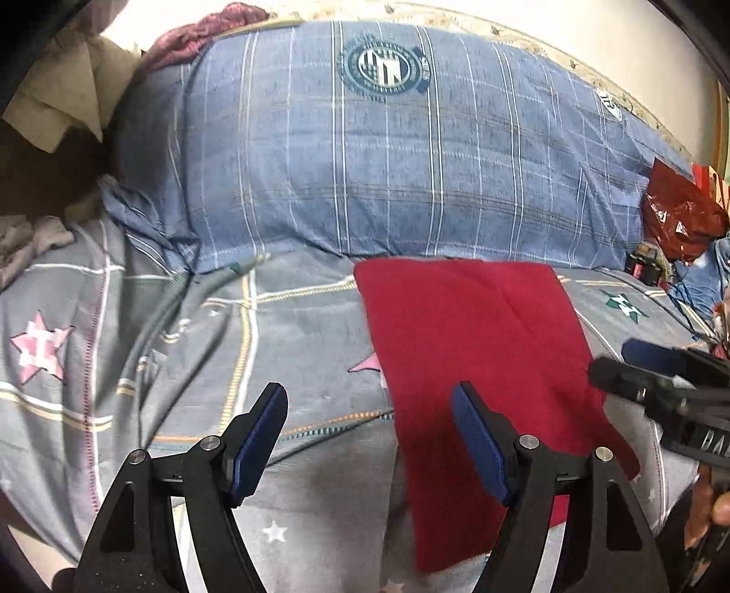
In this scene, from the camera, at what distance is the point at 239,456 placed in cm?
6.7

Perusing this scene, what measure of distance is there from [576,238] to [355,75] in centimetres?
53.7

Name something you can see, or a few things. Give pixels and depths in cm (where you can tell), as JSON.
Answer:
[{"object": "grey bedsheet", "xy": [183, 347], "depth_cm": 27.8}, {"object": "red plastic bag", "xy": [680, 215]}, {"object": "big blue plaid pillow", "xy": [388, 151], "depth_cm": 42.1}, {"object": "dark red garment", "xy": [484, 347], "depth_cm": 21.2}]

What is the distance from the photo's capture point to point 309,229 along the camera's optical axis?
0.450 m

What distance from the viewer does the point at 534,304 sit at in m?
0.236

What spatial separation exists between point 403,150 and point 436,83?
0.156 meters

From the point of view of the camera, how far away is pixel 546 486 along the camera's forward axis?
51mm

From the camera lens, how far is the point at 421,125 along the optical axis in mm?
408

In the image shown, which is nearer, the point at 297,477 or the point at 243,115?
the point at 297,477

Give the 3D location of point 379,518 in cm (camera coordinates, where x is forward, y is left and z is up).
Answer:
(16.2, -1.0, -14.7)

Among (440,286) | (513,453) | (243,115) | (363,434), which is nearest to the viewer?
(513,453)

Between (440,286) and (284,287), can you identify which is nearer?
(440,286)

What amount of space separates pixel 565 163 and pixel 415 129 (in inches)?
12.52

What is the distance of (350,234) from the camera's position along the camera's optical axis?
0.467 m

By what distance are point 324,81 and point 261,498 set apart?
570 mm

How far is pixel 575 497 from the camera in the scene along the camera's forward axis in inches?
2.09

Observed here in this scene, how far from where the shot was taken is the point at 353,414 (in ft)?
0.747

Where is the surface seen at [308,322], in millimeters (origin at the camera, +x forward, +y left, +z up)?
(324, 66, -15)
